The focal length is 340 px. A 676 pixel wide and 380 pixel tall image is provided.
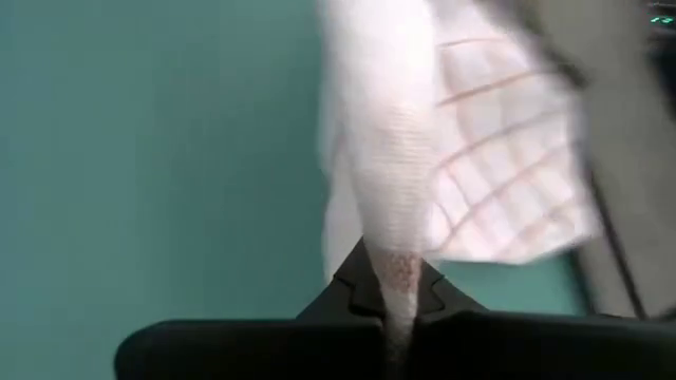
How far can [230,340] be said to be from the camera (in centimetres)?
3.5

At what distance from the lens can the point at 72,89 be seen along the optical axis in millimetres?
322

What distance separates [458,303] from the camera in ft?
0.208

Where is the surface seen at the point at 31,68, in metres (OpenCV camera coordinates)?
(-0.287, -0.115, 0.316)

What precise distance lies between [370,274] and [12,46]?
41.9 cm

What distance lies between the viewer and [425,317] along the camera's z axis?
0.062m

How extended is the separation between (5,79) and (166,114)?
5.44 inches

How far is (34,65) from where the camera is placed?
317 mm

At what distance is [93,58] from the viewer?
1.088ft

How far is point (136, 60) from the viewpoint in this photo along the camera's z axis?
13.33 inches

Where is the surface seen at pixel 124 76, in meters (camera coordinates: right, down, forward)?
(-0.213, -0.114, 0.334)

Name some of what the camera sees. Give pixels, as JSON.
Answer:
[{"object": "towel", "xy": [396, 248]}]

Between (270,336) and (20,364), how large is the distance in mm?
369

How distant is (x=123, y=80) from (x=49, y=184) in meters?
0.117

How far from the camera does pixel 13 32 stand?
0.317m
